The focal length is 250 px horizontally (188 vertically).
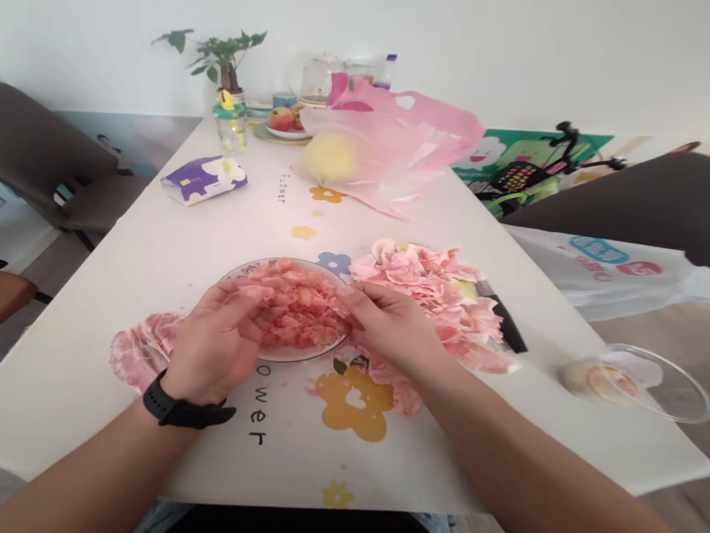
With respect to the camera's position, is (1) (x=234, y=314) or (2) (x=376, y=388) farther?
(2) (x=376, y=388)

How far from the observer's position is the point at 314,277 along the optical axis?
34.7 centimetres

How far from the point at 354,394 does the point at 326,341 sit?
0.085 meters

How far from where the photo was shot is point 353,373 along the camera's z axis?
0.320 metres

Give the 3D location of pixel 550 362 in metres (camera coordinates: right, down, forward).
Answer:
(0.242, 0.167, 0.405)

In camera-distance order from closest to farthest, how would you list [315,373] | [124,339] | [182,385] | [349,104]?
[182,385], [124,339], [315,373], [349,104]

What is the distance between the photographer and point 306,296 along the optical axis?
32.2cm

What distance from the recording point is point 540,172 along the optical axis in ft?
4.596

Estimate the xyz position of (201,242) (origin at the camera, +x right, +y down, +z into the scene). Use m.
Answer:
(-0.279, -0.060, 0.401)

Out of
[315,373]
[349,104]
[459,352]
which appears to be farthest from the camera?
[349,104]

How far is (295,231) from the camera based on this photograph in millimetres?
483

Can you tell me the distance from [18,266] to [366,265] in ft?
5.668

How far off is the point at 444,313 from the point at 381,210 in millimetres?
306

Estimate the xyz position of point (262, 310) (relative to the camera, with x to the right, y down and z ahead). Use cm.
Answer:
(-10.2, 6.5, 25.7)

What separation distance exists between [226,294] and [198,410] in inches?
5.30

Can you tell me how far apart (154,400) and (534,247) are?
90.0 cm

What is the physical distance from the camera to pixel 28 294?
1.605ft

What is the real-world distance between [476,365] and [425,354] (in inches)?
5.68

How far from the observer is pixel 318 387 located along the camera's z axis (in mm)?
296

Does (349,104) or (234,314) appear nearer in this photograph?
(234,314)

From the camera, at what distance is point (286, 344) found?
30.0 centimetres

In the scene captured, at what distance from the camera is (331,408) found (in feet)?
0.933

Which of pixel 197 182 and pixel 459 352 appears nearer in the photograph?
pixel 459 352
